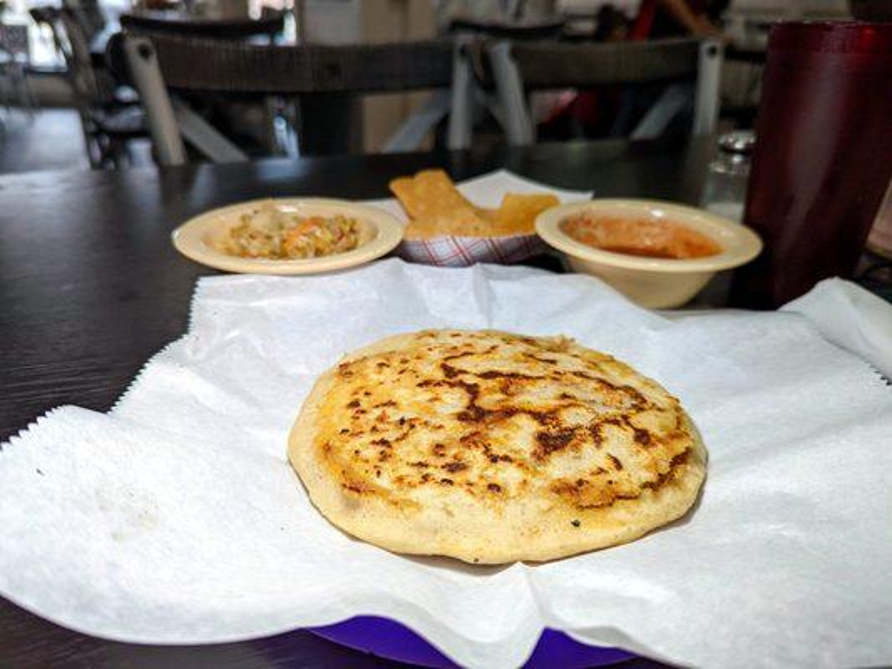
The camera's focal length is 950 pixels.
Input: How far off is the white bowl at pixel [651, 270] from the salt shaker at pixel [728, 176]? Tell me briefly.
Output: About 14.5 cm, straight-line.
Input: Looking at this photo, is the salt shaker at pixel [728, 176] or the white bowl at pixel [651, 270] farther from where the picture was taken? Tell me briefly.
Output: My answer is the salt shaker.
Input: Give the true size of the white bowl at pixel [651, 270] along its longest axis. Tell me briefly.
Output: 11.3 cm or so.
